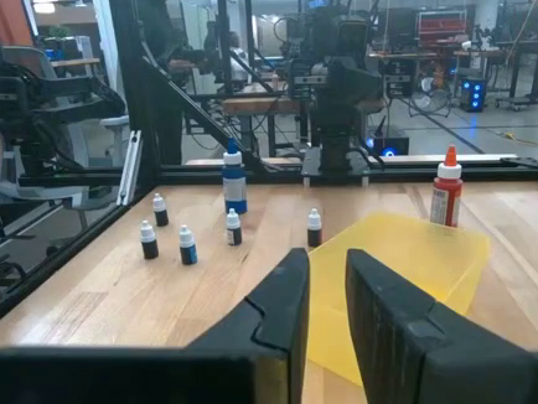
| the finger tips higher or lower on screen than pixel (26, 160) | lower |
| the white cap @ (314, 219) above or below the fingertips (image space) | above |
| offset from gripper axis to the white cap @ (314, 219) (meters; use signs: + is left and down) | [-0.021, 0.132] |
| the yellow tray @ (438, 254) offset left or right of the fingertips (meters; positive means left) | -0.140 |
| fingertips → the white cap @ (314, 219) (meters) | 0.402 |
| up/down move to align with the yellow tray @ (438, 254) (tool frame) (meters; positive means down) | 0.126 |
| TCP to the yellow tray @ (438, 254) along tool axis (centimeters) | 26.7 |
